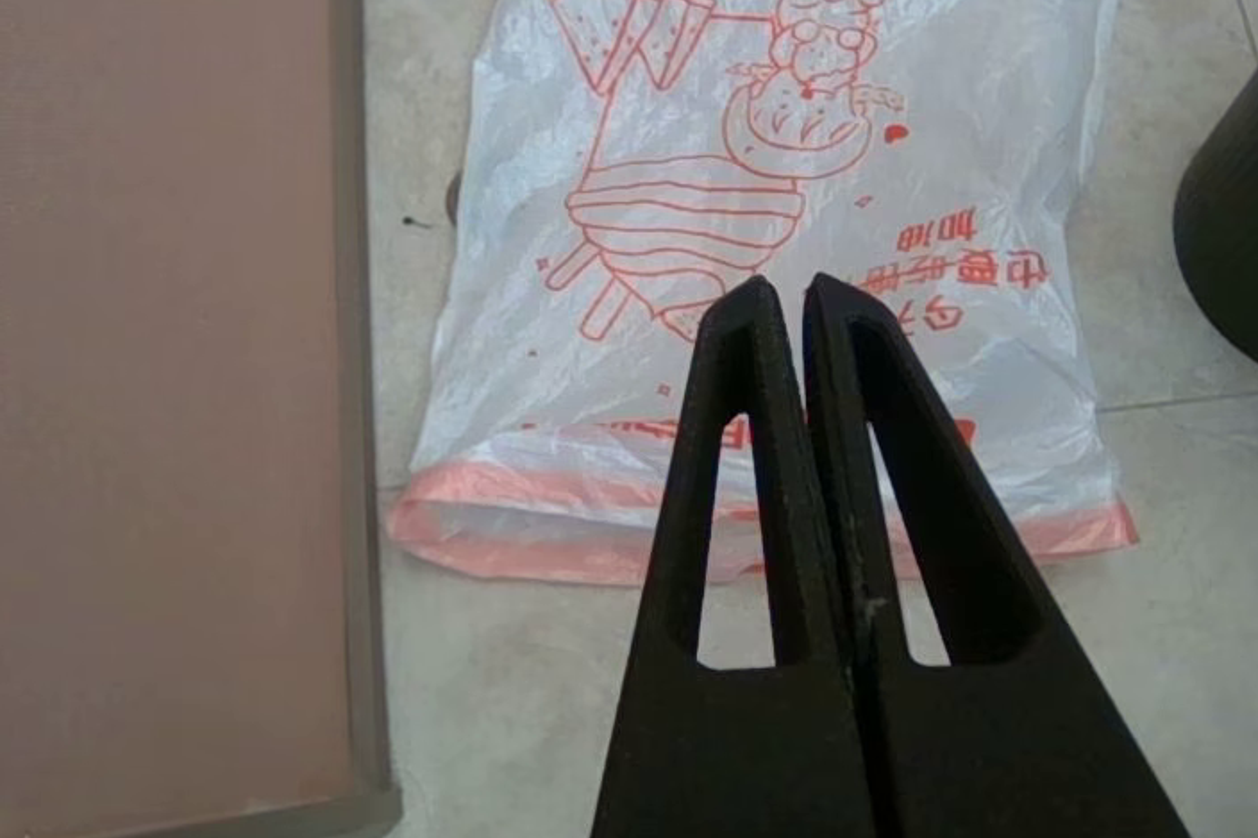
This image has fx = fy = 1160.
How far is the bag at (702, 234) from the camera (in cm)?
67.9
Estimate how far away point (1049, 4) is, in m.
0.71
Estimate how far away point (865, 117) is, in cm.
72.0
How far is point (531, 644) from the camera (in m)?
0.66
